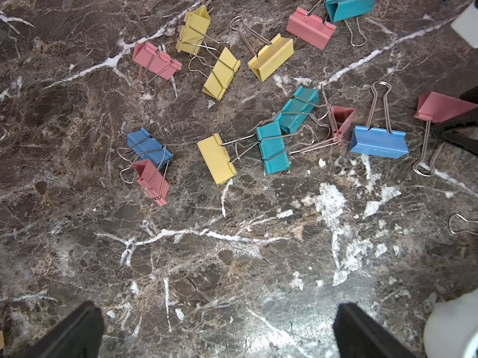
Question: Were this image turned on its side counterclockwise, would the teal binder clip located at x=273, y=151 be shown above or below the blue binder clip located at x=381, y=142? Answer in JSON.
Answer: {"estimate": "below"}

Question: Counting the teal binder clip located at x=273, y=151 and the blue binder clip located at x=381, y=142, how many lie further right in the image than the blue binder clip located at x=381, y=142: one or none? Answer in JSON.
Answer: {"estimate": "none"}

